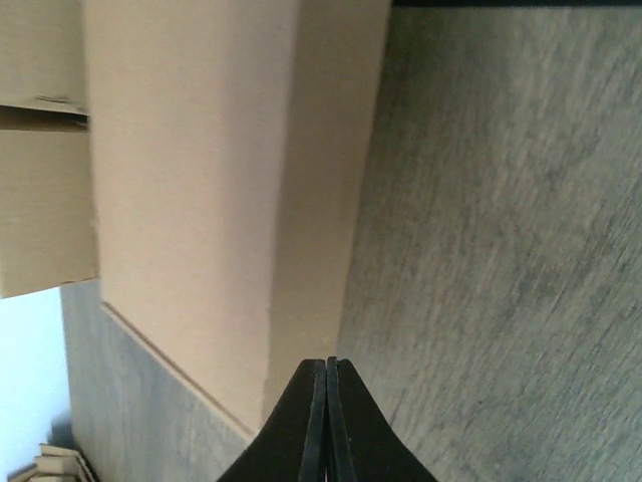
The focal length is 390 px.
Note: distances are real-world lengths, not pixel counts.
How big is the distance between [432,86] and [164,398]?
13.08 inches

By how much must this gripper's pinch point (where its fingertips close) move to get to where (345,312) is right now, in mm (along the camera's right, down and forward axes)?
(11, 0, 95)

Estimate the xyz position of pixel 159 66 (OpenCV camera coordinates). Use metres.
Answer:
(-0.058, -0.064, 0.142)

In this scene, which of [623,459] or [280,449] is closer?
[280,449]

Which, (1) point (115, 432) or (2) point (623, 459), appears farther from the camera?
(1) point (115, 432)

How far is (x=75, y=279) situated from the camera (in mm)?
236

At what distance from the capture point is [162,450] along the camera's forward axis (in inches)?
14.49

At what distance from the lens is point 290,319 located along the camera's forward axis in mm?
132

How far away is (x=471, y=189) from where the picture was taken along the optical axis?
0.14 metres

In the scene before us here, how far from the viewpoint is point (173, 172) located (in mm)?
147

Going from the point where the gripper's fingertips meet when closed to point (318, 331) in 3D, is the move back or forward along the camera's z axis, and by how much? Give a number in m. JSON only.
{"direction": "forward", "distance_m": 0.049}

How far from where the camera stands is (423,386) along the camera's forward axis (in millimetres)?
169

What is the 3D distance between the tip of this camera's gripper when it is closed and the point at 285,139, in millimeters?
65

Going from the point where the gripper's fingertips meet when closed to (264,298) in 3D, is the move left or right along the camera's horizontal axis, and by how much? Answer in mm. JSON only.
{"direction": "left", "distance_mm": 19}

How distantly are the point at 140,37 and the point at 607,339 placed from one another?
0.635ft

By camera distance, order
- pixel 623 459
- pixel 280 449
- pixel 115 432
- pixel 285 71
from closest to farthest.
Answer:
1. pixel 280 449
2. pixel 285 71
3. pixel 623 459
4. pixel 115 432

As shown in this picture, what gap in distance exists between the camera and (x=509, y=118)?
0.423ft

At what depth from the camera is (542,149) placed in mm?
124

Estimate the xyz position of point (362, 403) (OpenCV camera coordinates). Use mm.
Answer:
(8, 29, 70)

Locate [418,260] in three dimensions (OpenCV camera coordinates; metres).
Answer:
(0.041, 0.008, 0.160)

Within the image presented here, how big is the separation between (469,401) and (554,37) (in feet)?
0.43

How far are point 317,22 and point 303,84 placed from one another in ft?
0.05

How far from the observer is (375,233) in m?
0.17

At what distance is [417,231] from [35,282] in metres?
0.21

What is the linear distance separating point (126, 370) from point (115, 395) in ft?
0.20

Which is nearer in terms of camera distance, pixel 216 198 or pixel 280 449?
pixel 280 449

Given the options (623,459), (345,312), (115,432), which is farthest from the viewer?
(115,432)
